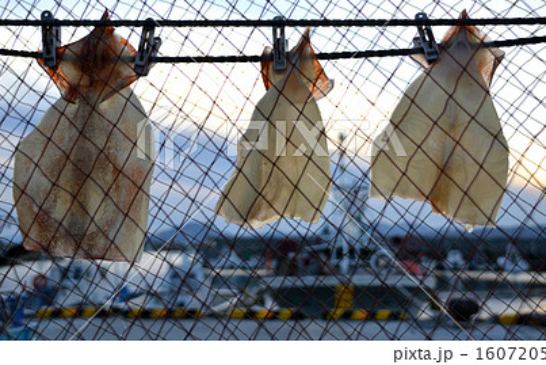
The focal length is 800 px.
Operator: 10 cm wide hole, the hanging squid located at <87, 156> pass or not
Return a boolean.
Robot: False
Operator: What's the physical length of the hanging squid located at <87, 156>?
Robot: around 28.0 cm
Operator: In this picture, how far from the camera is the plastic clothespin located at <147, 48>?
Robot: Roughly 87.6 cm from the viewpoint.
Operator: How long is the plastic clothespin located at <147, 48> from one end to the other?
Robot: It comes to about 6.3 cm.
